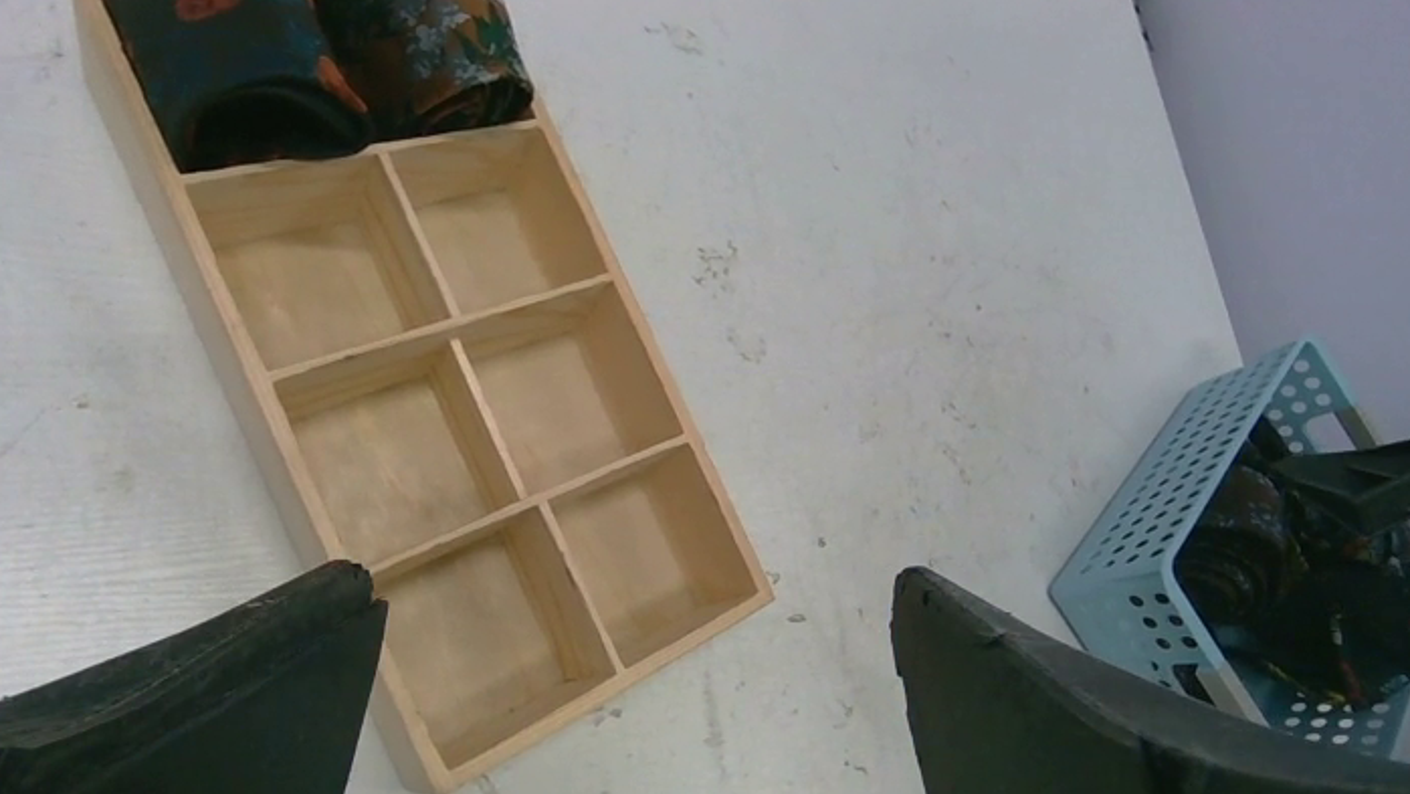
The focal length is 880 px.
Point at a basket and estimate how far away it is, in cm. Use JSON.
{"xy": [1120, 597], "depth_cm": 49.1}
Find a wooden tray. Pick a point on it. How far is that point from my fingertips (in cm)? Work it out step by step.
Where the fingertips would meet: pixel (629, 581), depth ≈ 14.9 cm
Wooden tray: pixel (453, 394), depth ≈ 36.5 cm
Ahead = object depth − fingertip depth = 36.5 − 14.9 = 21.6 cm
Right of the fingertips ≈ -8.1 cm
Down from the fingertips ≈ -5.3 cm
Distance = √(ahead² + right² + down²) = √(21.6² + (-8.1)² + (-5.3)²) = 23.7 cm
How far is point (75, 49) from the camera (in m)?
0.345
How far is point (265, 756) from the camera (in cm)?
10.7
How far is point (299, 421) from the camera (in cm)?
35.2
